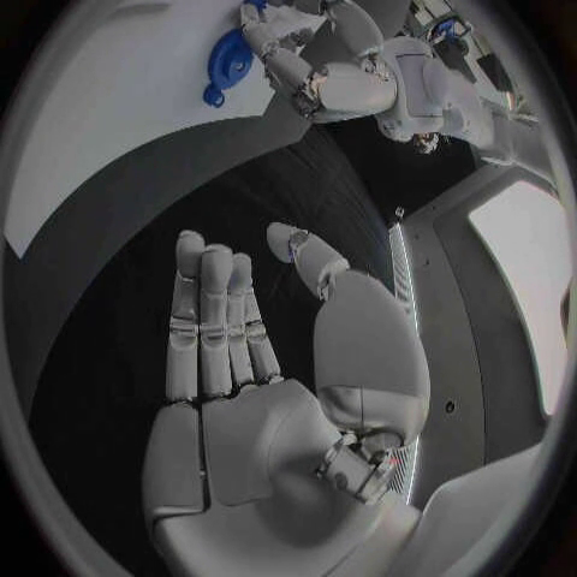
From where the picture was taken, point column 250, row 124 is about 263 millimetres away.
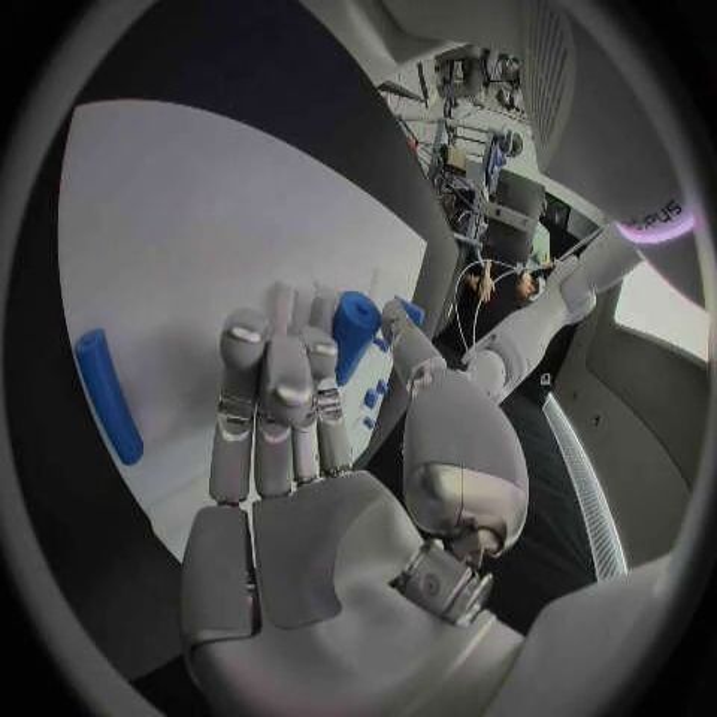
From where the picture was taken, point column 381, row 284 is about 226 millimetres away.
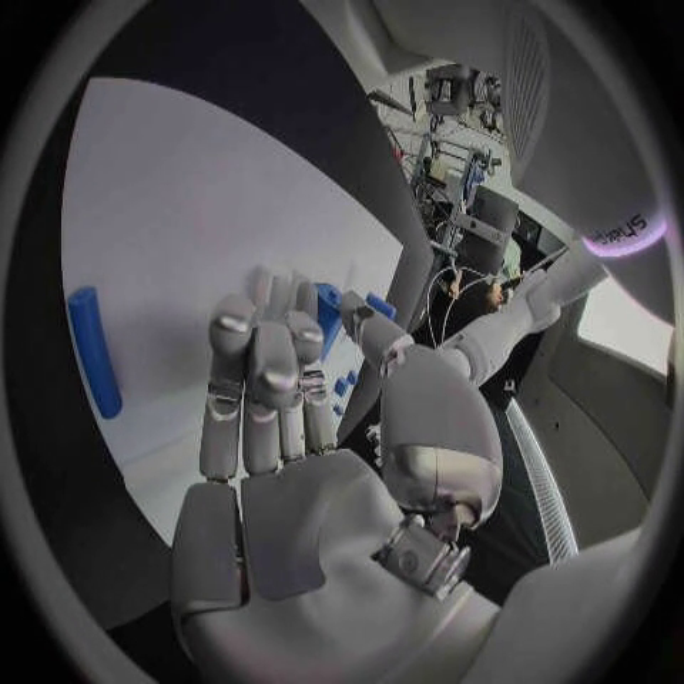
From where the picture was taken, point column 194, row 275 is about 87 millimetres away.
